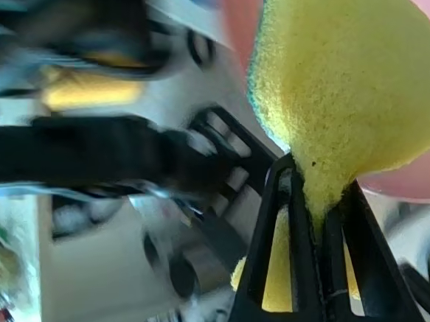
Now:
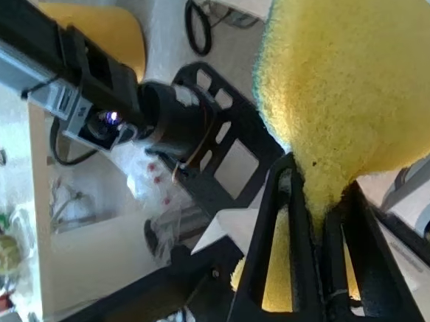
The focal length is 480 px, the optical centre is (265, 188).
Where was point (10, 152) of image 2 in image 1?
hidden
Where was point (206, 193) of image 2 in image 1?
[223, 241]
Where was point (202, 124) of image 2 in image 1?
[217, 170]
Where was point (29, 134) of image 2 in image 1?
hidden
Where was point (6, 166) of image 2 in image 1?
hidden
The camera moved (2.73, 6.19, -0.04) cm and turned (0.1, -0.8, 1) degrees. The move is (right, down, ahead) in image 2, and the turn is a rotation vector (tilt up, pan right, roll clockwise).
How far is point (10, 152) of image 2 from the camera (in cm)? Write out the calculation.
In image 1: hidden, so can't triangulate
Estimated depth ≈ 140.2 cm
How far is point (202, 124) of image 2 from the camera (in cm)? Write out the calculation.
In image 1: (217, 170)
Lens distortion: small
Without the rotation = (217, 170) rotated by (-0.1, 0.8, -1) degrees = (223, 172)
Disparity in y = 172 - 124 = 48 px
Pixels from centre = 172 - 188 = -16 px
Depth = (focal length × move down - pixels from centre × move ahead) / disparity = (480 × 6.19 - (-16) × (-0.04)) / 48 = (2971.2 - 0.64) / 48 = 2970.56 / 48 = 61.9 cm
